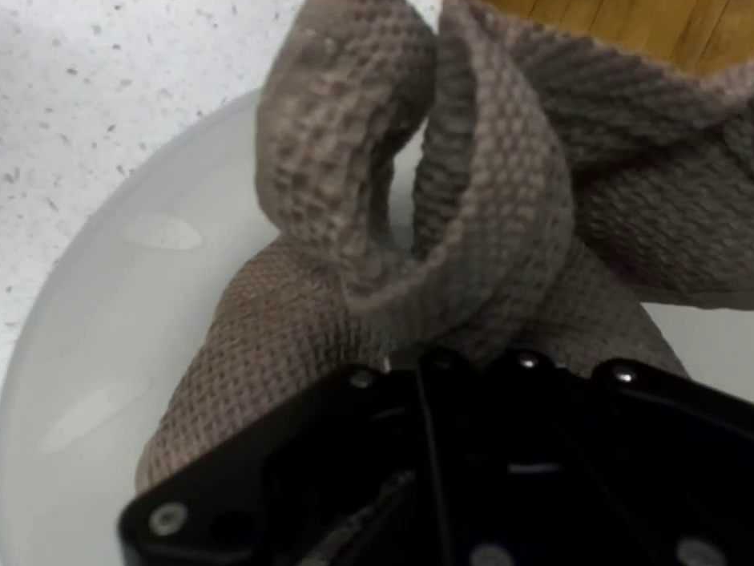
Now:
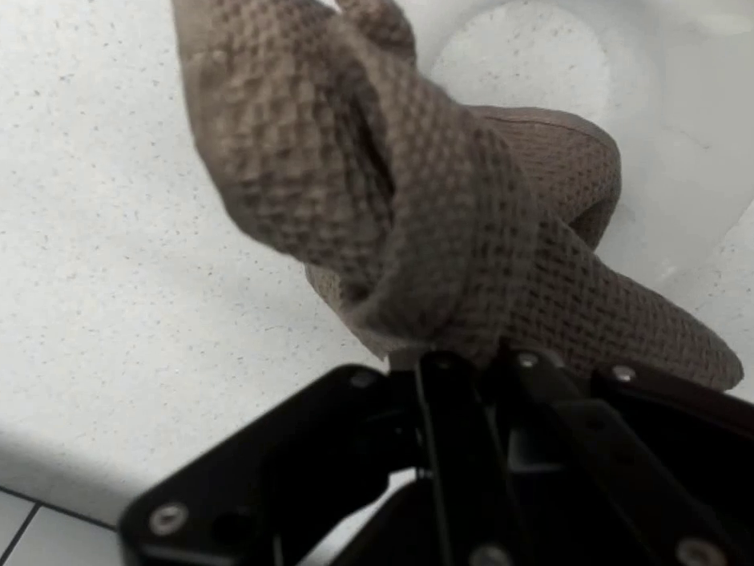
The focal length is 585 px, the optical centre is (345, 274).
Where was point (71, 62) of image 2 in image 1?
out of view
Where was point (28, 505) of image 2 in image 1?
out of view
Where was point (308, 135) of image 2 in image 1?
moved
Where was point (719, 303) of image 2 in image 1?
out of view
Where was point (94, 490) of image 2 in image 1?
out of view
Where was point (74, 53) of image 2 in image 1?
out of view
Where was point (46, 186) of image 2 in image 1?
out of view
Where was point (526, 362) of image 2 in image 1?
on the gripper
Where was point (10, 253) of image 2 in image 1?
out of view
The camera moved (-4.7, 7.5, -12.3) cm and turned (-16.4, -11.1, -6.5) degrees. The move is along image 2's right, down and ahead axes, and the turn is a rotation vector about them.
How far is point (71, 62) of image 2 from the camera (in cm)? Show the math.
Same point in image 1: out of view, so can't triangulate
Depth by eye ≈ 35.0 cm
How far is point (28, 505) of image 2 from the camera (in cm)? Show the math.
Same point in image 1: out of view, so can't triangulate
Depth by eye ≈ 53.7 cm
